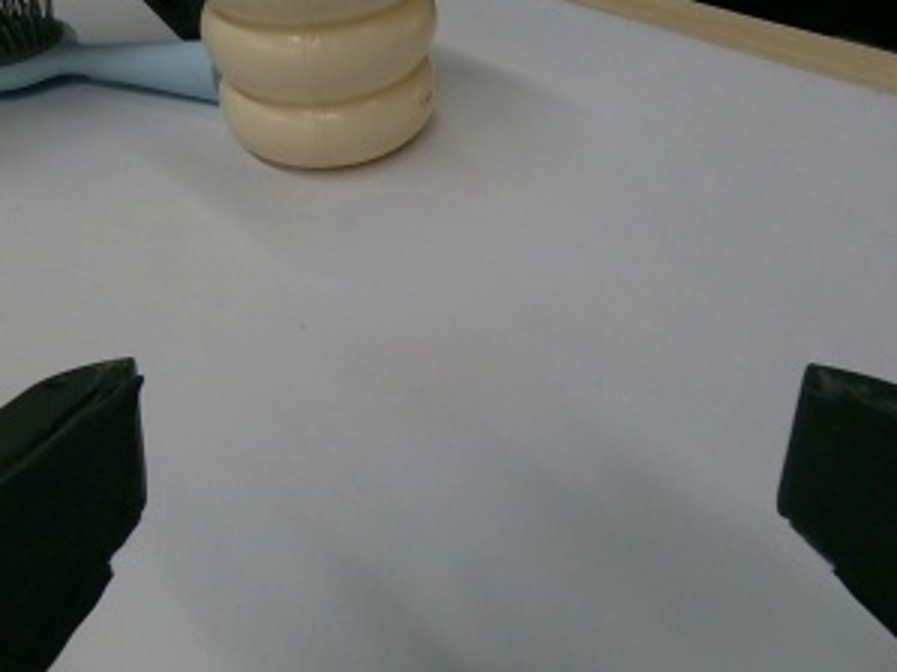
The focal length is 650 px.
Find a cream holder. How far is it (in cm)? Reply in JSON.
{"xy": [319, 37], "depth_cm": 24.9}
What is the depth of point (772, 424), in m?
0.197
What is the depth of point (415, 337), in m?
0.230
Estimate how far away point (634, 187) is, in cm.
27.9
